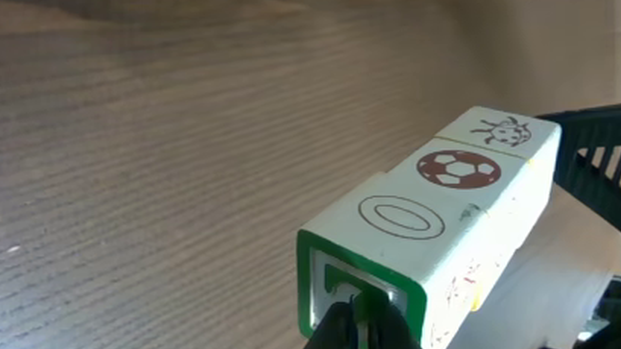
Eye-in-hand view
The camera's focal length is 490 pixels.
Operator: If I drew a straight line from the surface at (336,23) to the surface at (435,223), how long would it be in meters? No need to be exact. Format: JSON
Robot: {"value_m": 0.20}
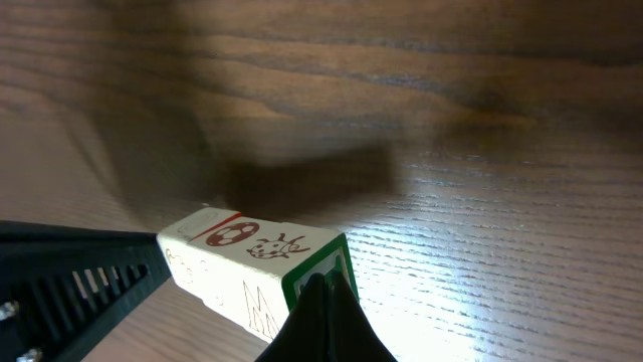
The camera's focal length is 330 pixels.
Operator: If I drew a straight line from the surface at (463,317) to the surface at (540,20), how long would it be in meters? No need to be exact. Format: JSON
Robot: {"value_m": 0.12}
